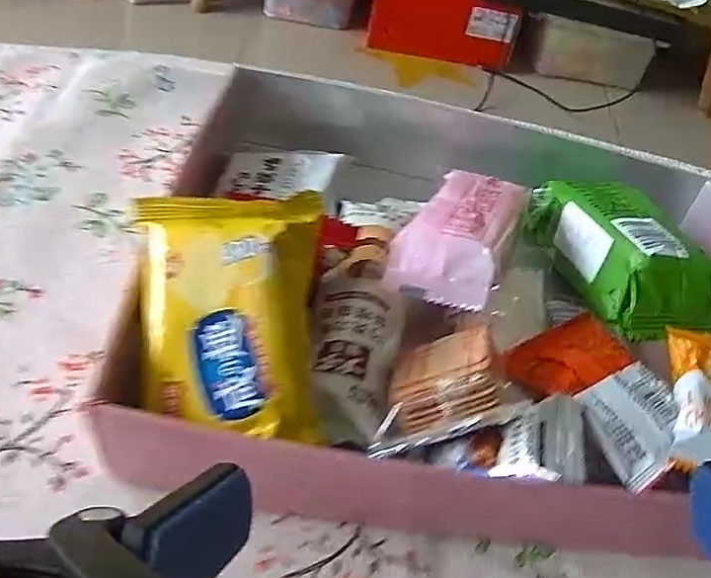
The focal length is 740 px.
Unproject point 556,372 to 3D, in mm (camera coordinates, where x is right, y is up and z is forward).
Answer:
(71, -30, 255)

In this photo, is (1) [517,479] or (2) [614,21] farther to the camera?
(2) [614,21]

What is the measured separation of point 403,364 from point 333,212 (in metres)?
0.088

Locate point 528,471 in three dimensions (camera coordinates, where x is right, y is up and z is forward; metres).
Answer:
(0.052, -0.056, 0.217)

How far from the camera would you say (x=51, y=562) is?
8.7cm

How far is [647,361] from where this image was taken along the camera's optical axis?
0.959 feet

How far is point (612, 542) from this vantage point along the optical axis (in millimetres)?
236

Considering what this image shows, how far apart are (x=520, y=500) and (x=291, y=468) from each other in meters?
0.071

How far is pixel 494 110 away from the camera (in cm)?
103.6

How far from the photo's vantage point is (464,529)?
0.234m

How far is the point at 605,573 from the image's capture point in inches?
9.35

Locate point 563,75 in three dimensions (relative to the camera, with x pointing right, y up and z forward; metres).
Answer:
(0.329, 0.348, 1.122)

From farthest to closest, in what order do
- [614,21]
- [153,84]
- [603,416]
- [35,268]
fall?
[614,21], [153,84], [35,268], [603,416]

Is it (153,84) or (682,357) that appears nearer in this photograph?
(682,357)

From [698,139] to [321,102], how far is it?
94.6cm

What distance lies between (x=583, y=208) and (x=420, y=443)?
144 millimetres

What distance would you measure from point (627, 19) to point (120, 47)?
77.0 centimetres

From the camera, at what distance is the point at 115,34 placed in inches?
41.26

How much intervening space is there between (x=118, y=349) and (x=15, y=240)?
115 millimetres

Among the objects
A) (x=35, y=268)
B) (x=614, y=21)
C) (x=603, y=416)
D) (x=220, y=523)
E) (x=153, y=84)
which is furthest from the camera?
(x=614, y=21)

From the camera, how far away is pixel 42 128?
351 mm

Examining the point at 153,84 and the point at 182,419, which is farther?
the point at 153,84

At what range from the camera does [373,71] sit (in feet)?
3.489
